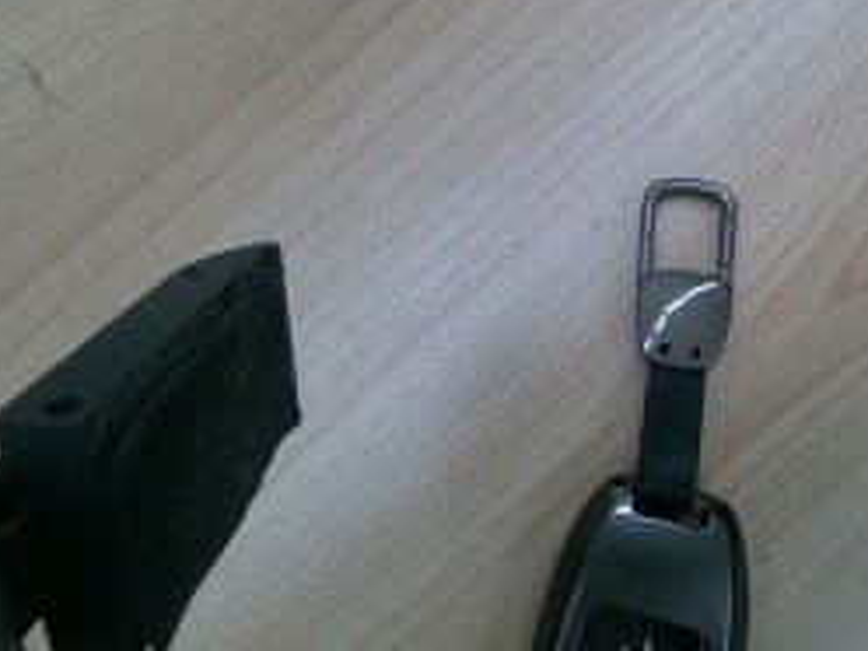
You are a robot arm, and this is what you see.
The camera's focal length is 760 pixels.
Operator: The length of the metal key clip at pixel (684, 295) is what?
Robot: 4.2 cm
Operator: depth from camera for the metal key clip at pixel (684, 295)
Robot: 16.4 cm
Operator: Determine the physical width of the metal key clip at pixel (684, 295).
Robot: 2.0 cm
